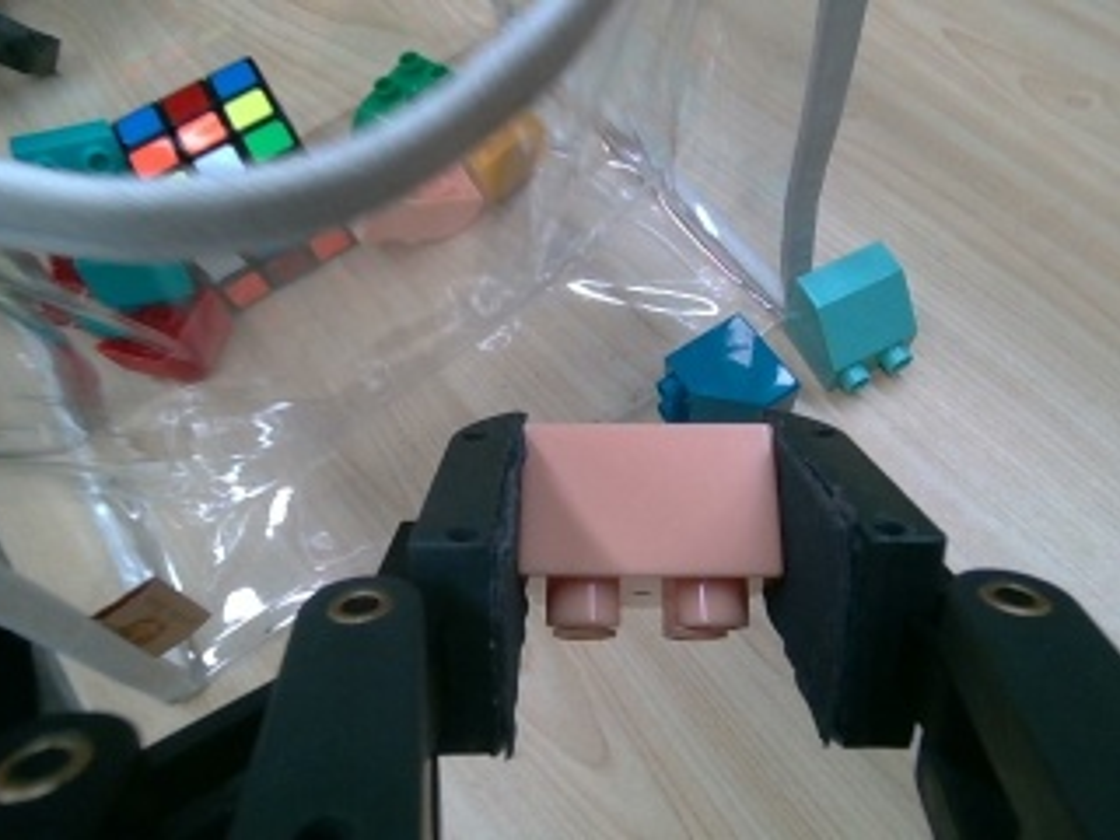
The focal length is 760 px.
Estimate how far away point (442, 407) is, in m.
0.274
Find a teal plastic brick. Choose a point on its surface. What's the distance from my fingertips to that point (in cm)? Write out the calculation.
Where the fingertips would meet: pixel (639, 465), depth ≈ 11.2 cm
Teal plastic brick: pixel (852, 320), depth ≈ 24.1 cm
Ahead = object depth − fingertip depth = 24.1 − 11.2 = 12.9 cm
Right of the fingertips ≈ 7.8 cm
Down from the fingertips ≈ -3.9 cm
Total distance = √(ahead² + right² + down²) = √(12.9² + 7.8² + (-3.9)²) = 15.6 cm
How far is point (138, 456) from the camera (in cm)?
27.9
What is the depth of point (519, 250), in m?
0.297
